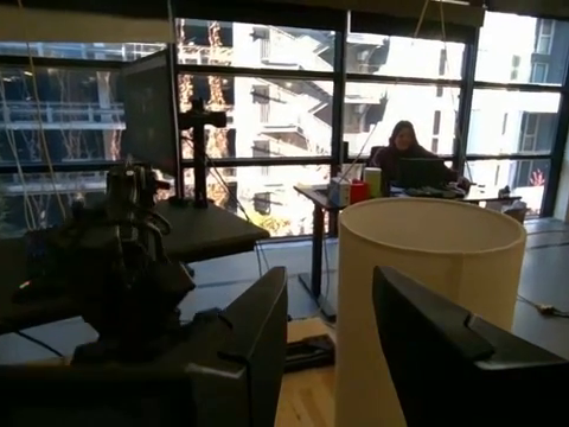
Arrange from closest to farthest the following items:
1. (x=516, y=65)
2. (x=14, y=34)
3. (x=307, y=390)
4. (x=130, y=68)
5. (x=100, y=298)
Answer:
1. (x=100, y=298)
2. (x=307, y=390)
3. (x=130, y=68)
4. (x=14, y=34)
5. (x=516, y=65)

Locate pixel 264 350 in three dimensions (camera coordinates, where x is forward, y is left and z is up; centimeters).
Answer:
(6.8, 0.3, -2.4)

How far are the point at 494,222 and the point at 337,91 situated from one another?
364.2 cm

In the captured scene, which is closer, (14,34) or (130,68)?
(130,68)

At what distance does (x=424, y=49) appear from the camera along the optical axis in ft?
12.849

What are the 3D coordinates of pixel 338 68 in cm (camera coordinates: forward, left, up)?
(370.0, -52.9, 141.6)

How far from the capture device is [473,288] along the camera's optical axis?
0.266 metres

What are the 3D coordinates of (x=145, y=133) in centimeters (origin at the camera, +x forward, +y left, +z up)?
(116.8, 41.8, 24.2)

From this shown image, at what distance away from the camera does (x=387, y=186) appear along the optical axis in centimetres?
272.2

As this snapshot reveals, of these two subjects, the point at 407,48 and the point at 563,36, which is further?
the point at 563,36

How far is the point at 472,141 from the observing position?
4291 millimetres

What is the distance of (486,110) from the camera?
4237 mm

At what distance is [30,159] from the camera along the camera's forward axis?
3155mm

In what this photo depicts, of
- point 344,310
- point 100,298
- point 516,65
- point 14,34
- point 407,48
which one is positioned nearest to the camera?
point 344,310

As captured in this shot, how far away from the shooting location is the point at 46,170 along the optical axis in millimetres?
3204

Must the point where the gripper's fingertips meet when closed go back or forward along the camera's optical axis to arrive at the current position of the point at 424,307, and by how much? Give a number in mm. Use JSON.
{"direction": "back", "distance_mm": 34}

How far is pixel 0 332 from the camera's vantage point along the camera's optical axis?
2.730 ft

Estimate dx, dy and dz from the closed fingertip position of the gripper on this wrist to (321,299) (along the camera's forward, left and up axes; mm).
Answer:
(2689, -262, -611)

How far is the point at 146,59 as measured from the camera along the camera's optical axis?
1072mm

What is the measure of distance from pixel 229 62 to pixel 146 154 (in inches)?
99.08

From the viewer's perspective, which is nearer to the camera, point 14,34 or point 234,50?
point 14,34

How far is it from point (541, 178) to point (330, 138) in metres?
2.919

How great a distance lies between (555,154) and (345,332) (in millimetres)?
5423

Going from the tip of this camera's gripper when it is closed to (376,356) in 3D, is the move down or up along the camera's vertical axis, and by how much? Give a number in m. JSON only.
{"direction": "down", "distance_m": 0.098}

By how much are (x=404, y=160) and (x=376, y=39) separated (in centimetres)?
158.1

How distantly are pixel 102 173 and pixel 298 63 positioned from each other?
2.014 meters

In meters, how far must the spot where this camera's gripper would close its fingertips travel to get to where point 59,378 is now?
0.082
